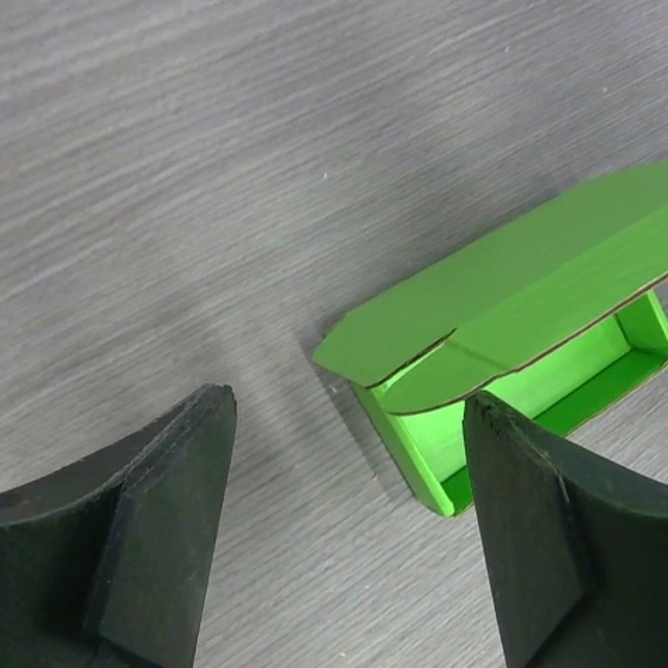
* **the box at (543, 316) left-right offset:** right 4.1 cm
